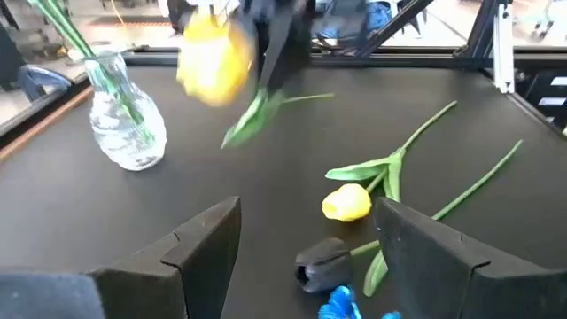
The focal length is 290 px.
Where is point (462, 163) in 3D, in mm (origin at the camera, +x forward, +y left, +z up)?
(330, -206, -2)

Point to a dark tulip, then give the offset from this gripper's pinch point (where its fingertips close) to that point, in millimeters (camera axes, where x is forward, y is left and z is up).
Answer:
[323, 260], offset (97, -18, -52)

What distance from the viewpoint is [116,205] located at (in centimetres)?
29.4

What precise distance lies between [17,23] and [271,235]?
5.075 m

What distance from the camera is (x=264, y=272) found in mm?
231

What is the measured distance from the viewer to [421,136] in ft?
1.222

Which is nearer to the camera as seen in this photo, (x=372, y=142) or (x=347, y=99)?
(x=372, y=142)

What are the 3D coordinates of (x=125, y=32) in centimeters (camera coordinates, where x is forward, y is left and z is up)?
(367.2, 206.7, 167.5)

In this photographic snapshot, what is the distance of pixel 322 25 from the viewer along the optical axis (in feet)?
0.845

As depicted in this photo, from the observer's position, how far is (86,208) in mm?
292

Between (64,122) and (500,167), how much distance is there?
0.591m

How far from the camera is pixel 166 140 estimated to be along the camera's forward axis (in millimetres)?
350

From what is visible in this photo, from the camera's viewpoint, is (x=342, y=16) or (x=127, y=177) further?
(x=127, y=177)

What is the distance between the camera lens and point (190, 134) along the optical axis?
39.0 centimetres

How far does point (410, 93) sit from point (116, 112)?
0.418 m

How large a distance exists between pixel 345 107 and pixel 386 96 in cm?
8.1

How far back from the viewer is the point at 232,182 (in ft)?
1.029

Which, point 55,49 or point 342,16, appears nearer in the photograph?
point 342,16
